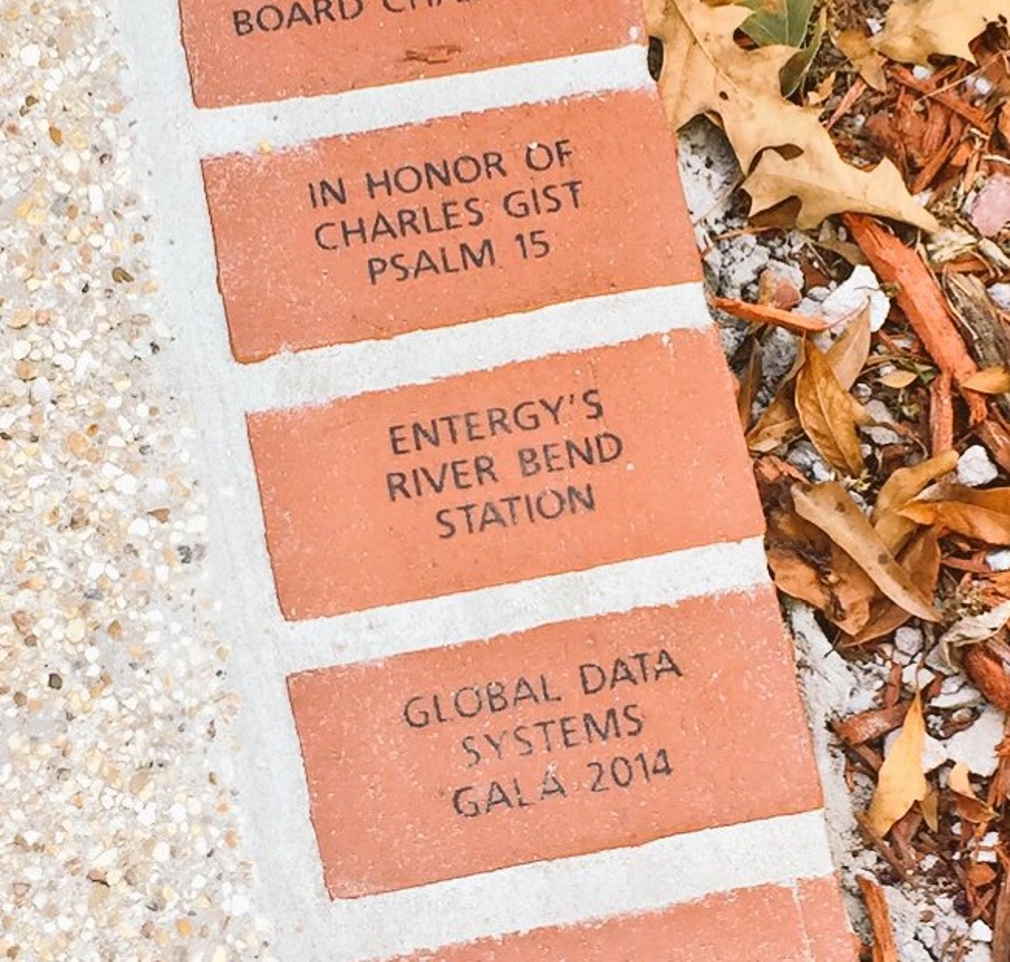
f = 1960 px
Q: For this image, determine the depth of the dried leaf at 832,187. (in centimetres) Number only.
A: 85.3
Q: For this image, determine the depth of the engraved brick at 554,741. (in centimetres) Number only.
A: 77.1
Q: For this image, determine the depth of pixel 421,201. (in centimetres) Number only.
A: 77.9
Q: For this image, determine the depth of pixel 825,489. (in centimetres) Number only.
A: 83.9
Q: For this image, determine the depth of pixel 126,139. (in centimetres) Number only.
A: 78.2
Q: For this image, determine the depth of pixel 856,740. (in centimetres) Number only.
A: 84.5
